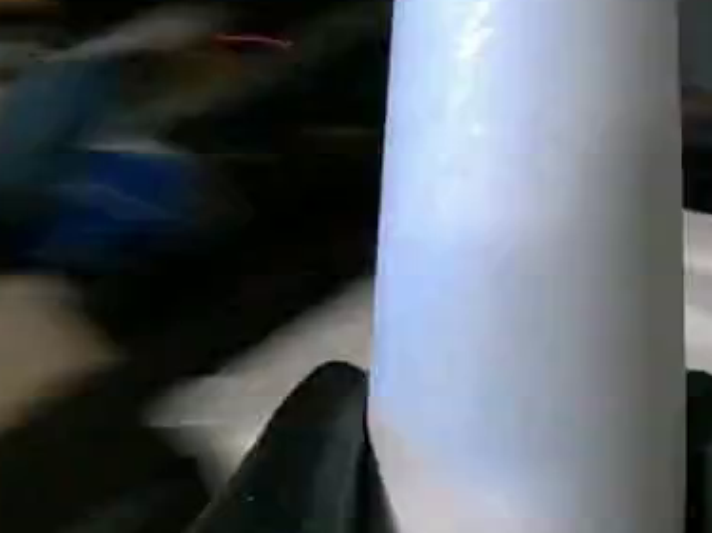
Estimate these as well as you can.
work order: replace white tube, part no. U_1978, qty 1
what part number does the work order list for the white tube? U_1978
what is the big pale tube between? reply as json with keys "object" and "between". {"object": "big pale tube", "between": "the two black gripper fingers"}
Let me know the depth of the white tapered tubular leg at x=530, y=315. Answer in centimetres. 8.0 cm
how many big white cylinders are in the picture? just one
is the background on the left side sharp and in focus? no, it's badly blurred.
